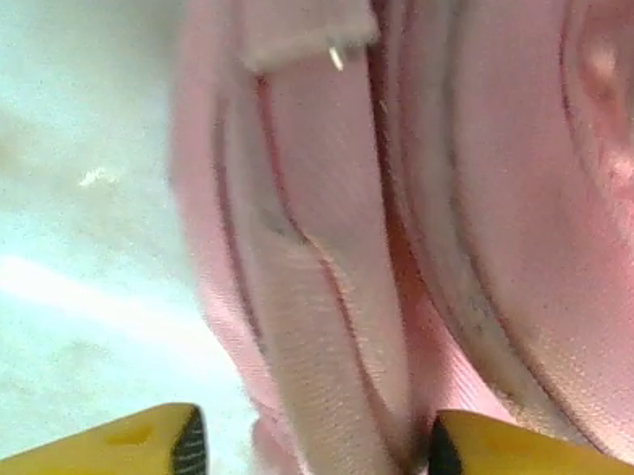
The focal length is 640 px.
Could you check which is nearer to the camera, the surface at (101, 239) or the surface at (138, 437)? the surface at (138, 437)
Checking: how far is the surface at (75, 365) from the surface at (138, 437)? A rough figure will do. 4 inches
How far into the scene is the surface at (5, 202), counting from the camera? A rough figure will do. 6 inches
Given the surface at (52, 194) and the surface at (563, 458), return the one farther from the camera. the surface at (52, 194)
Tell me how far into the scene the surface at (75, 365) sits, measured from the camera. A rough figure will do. 7 inches
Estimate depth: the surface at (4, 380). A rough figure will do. 7 inches
